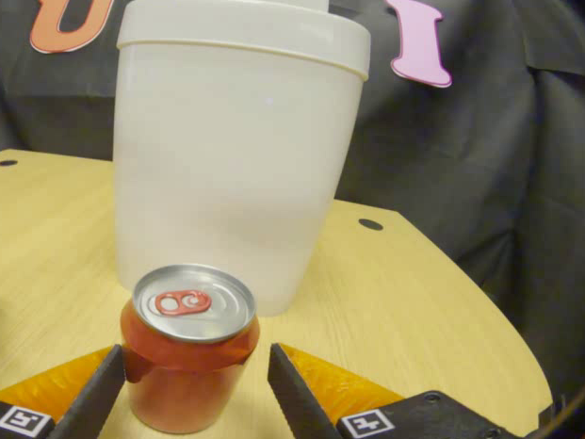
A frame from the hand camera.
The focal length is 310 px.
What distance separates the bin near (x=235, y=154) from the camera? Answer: Approximately 207 mm.
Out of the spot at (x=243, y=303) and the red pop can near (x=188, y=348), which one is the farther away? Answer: The spot at (x=243, y=303).
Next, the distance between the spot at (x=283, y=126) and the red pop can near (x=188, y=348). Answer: Approximately 168 mm.
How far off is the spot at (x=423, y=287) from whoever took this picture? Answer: Approximately 411 mm.
